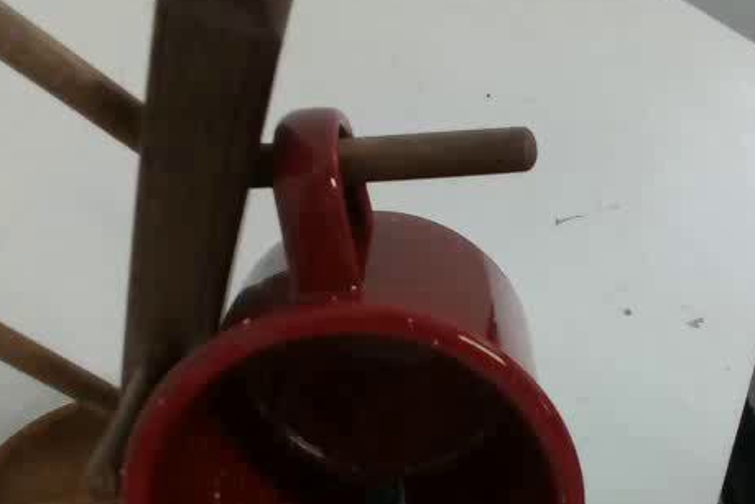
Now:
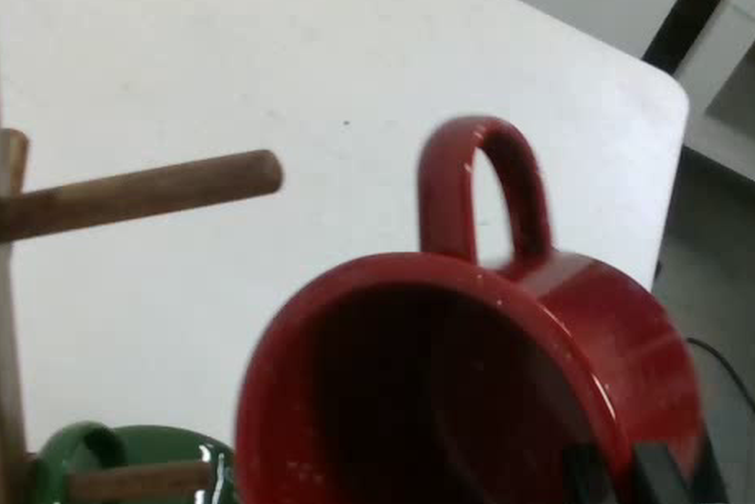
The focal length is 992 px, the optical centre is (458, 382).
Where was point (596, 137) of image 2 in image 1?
[733, 133]
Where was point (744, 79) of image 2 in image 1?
out of view
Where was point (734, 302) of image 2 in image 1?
out of view
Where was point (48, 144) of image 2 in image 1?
hidden
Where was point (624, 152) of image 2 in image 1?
out of view
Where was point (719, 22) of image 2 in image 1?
out of view
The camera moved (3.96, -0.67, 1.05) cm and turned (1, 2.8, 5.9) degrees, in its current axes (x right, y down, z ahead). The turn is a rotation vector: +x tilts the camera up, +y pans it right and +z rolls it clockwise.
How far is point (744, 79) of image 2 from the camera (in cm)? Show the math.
Same point in image 1: out of view, so can't triangulate
Depth by eye ≈ 126.3 cm
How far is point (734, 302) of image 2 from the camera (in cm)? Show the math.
Same point in image 1: out of view, so can't triangulate
Depth by eye ≈ 126.6 cm
